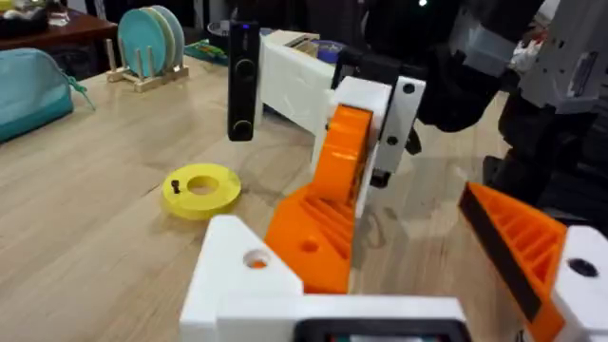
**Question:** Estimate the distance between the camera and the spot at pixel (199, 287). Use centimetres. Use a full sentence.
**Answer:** Measured from the camera, the spot at pixel (199, 287) is 11.5 cm away.

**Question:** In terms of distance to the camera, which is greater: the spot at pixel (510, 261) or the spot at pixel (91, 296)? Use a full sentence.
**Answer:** Between the spot at pixel (510, 261) and the spot at pixel (91, 296), the greater distance from the camera belongs to the spot at pixel (91, 296).

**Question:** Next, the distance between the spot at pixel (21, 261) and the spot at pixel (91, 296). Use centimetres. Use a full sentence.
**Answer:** Measured point to point, the spot at pixel (21, 261) and the spot at pixel (91, 296) are 8.2 cm apart.

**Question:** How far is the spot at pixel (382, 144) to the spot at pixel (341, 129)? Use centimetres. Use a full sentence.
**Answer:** From the spot at pixel (382, 144) to the spot at pixel (341, 129) it is 8.6 cm.

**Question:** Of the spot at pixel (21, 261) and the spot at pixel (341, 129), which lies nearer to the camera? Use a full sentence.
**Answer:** Of the spot at pixel (21, 261) and the spot at pixel (341, 129), the camera is closer to the spot at pixel (341, 129).

